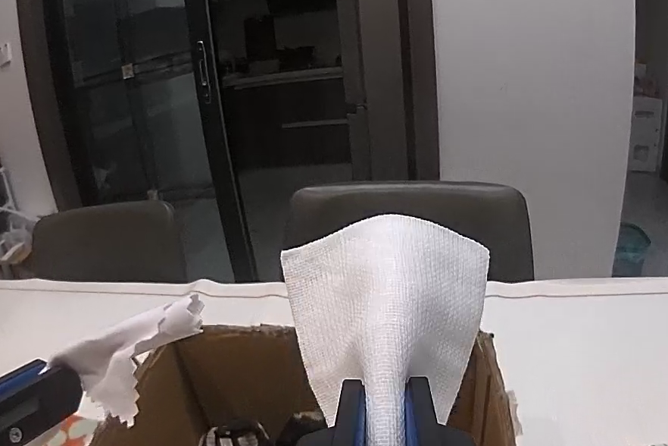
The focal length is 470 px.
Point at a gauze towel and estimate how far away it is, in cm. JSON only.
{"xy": [385, 296], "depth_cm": 12.9}
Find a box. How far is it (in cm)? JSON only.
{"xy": [209, 378], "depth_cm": 34.5}
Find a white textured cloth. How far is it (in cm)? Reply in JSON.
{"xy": [104, 362], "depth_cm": 14.2}
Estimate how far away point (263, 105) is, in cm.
331.4
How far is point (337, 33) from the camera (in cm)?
322.4
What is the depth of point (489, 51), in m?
1.189
